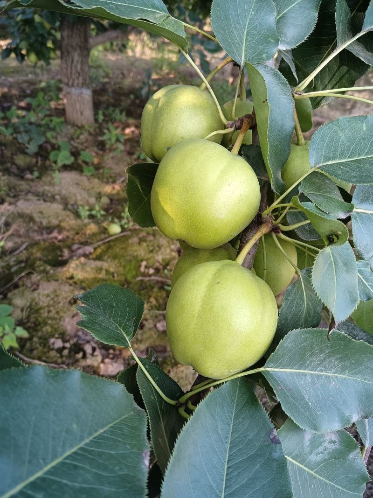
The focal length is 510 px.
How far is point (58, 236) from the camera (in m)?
1.073
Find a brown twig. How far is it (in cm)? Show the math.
Pixel: (37, 361)
Endpoints: (12, 354), (66, 368)
Size in the image = √((66 − 12)² + (368 − 354)²) = 56 px
Real size ≈ 8.9 cm
Depth = focal length × real size / size in the image = 510 × 8.9 / 56 = 81.1 cm
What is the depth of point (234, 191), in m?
0.309
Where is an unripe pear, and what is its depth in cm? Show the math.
Pixel: (220, 319)
Endpoints: (205, 375), (235, 262)
Size in the image = √((235 − 205)² + (375 − 262)²) = 117 px
Real size ≈ 7.1 cm
Depth = focal length × real size / size in the image = 510 × 7.1 / 117 = 30.9 cm
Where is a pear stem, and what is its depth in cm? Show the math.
Pixel: (218, 382)
Endpoints: (178, 400), (262, 366)
Size in the image = √((262 − 178)² + (400 − 366)²) = 91 px
Real size ≈ 5.7 cm
Depth = focal length × real size / size in the image = 510 × 5.7 / 91 = 31.9 cm
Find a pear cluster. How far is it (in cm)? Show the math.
Pixel: (207, 232)
Endpoints: (183, 87), (232, 373)
Size in the image = √((232 − 183)² + (373 − 87)²) = 290 px
Real size ≈ 18.0 cm
Depth = focal length × real size / size in the image = 510 × 18.0 / 290 = 31.7 cm
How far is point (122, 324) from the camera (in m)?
0.355
